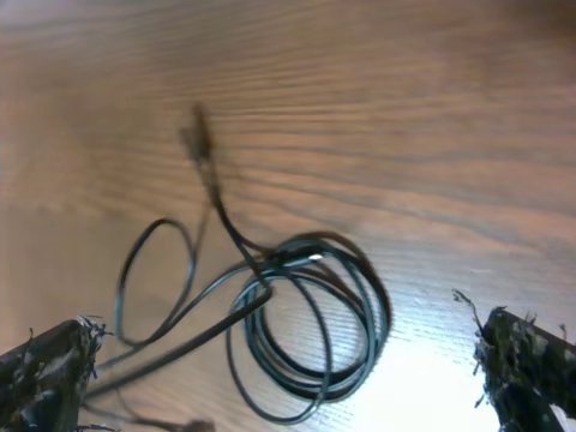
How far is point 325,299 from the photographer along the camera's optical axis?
0.902 feet

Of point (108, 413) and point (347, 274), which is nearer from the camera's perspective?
point (347, 274)

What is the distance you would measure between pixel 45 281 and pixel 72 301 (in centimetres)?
6.1

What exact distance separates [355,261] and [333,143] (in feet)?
0.266

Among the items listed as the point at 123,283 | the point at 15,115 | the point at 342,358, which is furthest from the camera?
the point at 15,115

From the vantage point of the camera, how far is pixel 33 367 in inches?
2.90

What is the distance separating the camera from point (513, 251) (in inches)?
8.52

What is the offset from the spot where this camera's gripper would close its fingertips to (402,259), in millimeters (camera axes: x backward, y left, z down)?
(-152, -75, -7)

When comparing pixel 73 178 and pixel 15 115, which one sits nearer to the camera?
pixel 73 178

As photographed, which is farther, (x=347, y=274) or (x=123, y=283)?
(x=123, y=283)

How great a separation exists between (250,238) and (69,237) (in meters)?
0.255

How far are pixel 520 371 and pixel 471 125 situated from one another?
0.576 feet

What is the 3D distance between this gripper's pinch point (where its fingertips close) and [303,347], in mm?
202

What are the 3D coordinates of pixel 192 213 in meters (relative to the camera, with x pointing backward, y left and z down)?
(-0.336, 0.083, -0.003)

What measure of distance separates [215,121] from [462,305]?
0.225 m

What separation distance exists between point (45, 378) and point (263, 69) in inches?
10.25

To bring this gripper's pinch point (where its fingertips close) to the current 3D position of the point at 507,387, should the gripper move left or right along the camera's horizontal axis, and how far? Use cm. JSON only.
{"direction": "right", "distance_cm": 5.1}

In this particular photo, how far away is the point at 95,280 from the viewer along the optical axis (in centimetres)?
41.2

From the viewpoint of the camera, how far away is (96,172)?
402mm

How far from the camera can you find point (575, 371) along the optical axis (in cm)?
6.6

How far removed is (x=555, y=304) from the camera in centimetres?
20.8

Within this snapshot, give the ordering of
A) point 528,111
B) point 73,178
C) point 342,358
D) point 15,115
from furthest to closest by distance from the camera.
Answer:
point 15,115 → point 73,178 → point 342,358 → point 528,111

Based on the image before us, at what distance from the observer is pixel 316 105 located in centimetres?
27.2

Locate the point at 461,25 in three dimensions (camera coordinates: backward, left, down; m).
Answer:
(-0.224, -0.099, -0.109)

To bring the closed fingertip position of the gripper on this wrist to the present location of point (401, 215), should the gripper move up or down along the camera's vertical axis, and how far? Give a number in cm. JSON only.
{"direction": "up", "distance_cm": 3.5}

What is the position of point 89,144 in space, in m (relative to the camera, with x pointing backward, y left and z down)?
(-0.406, 0.212, -0.076)

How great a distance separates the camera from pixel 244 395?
0.317 meters
